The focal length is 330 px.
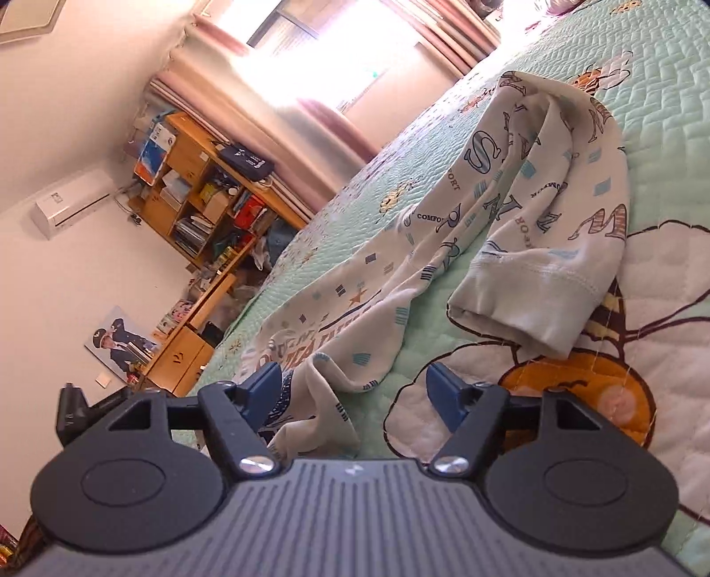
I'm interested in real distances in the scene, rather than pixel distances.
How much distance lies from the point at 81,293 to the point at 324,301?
2359 millimetres

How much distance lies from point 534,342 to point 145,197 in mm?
3137

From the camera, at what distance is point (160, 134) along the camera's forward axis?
2.090 m

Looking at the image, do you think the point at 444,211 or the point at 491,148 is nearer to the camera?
the point at 491,148

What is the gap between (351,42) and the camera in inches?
97.90

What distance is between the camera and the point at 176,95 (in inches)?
85.34

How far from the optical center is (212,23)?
72.06 inches

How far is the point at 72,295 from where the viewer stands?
1.689 metres

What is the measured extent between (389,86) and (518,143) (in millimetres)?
2393

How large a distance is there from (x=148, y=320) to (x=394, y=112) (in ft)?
7.829

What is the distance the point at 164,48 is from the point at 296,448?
3.215 meters

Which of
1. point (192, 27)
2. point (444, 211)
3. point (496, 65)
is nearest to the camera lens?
point (444, 211)

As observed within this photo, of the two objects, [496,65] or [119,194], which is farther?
[119,194]

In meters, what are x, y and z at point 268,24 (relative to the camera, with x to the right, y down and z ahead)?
(-0.893, -2.701, 2.485)

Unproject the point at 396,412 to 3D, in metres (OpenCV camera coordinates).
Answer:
(0.020, 0.062, 0.157)

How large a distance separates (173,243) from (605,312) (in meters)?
3.087

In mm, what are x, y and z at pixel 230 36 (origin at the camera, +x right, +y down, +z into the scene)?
(-982, -1985, 1889)

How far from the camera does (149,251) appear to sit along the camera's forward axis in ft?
7.896

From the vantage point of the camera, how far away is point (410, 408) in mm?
150

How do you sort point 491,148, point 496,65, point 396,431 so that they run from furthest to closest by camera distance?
point 496,65, point 491,148, point 396,431

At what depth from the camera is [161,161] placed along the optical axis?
2.209 m

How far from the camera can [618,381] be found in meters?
0.076

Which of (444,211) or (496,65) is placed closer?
(444,211)
